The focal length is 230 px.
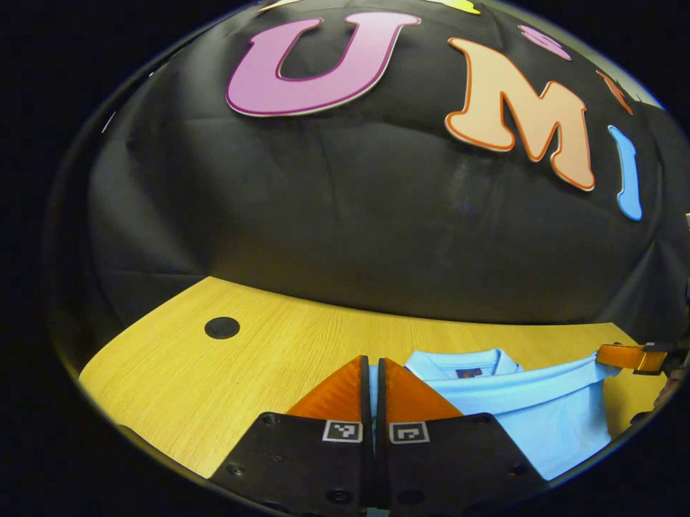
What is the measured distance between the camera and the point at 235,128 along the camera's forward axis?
0.27 meters

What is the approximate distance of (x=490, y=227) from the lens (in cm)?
28.4

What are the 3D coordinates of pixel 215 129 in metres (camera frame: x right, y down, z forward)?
(-0.221, -0.236, 0.275)

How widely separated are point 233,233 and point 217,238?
38 millimetres

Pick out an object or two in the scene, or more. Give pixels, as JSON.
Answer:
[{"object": "shirt", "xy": [535, 406]}]

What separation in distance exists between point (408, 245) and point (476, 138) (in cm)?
20.7

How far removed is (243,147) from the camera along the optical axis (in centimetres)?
28.6

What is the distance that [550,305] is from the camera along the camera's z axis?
0.31m

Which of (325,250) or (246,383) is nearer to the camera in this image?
(246,383)

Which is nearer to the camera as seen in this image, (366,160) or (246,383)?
(246,383)

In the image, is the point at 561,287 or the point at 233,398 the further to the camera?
the point at 561,287

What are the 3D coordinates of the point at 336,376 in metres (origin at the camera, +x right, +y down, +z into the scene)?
(-0.007, 0.076, 0.115)

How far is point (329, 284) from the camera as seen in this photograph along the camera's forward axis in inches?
13.86

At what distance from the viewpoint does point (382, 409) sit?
81 millimetres

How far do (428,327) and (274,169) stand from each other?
0.36 metres

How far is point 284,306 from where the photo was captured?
0.36 m

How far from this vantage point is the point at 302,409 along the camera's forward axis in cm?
8.2

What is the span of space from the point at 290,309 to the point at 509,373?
1.122 ft
